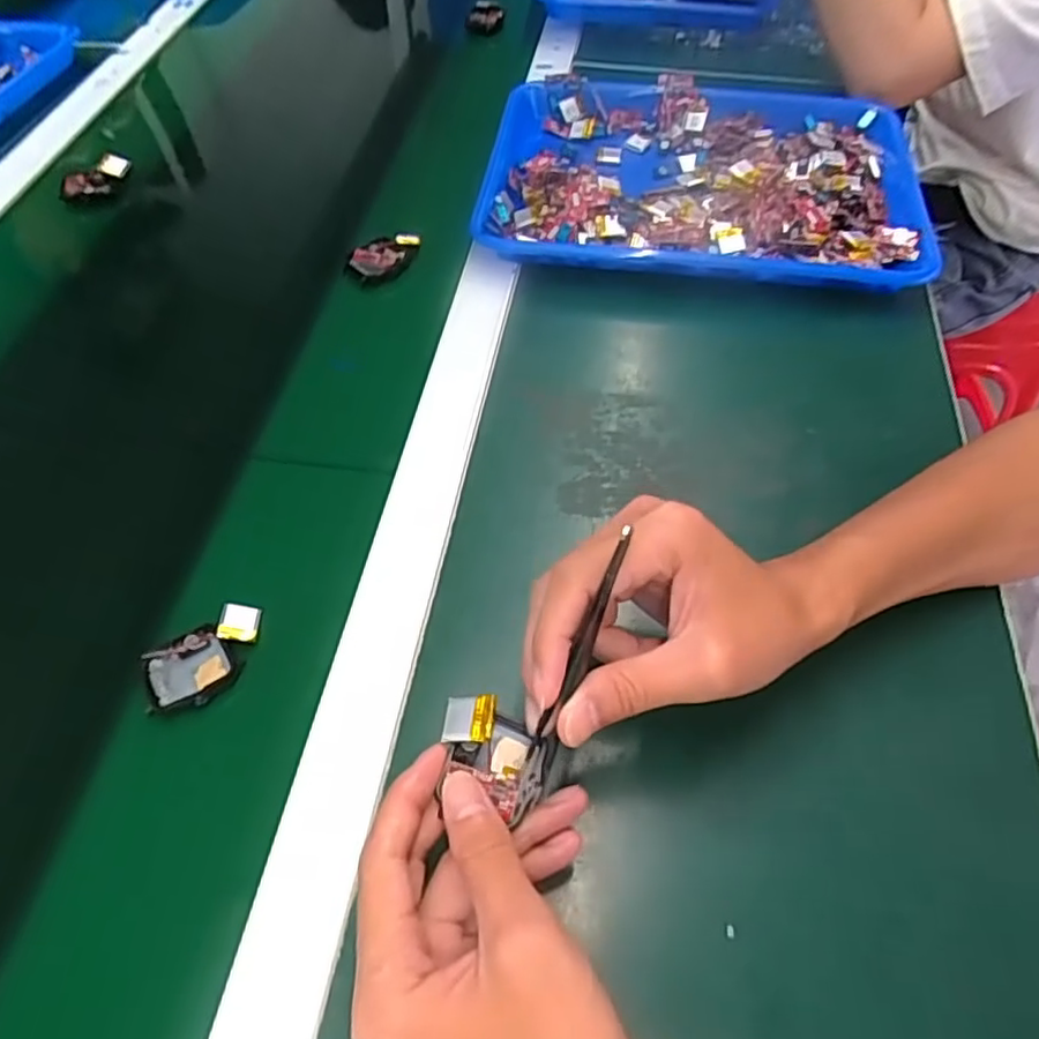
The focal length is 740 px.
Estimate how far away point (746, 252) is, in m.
0.581
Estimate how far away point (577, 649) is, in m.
0.280
